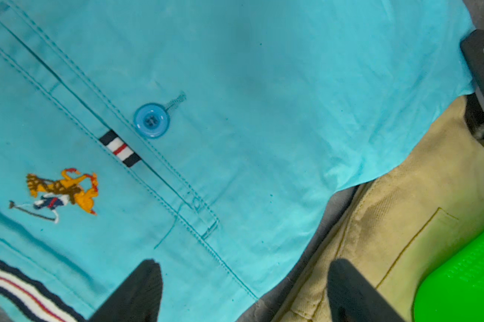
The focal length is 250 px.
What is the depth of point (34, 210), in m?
0.113
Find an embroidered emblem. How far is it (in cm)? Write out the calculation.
Location: (64, 191)
Edge pixels: (51, 180), (57, 223)
Span in pixels = √((57 - 51)² + (223 - 180)²) = 43 px
True span ≈ 2.0 cm
Distance = focal length · true span / span in pixels = 250 · 2.0 / 43 = 11.6 cm
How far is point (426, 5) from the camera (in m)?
0.183
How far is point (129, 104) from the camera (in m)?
0.120
